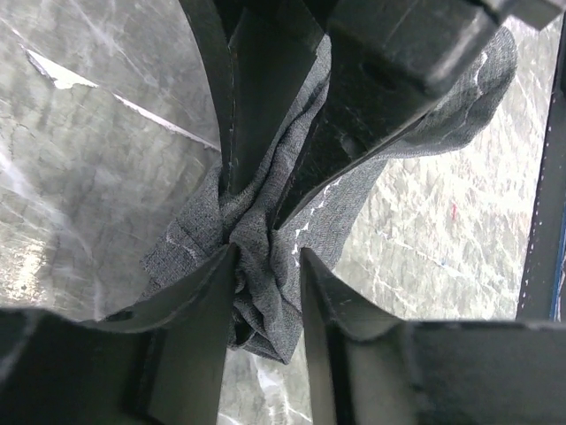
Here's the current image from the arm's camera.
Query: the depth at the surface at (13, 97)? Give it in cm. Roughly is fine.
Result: 15
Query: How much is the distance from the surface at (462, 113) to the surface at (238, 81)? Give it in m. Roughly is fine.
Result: 0.16
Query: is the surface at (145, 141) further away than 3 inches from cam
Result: Yes.
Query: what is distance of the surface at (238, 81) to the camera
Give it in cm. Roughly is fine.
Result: 10
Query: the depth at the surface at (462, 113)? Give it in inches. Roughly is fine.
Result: 8
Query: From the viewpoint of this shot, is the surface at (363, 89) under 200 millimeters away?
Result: Yes.
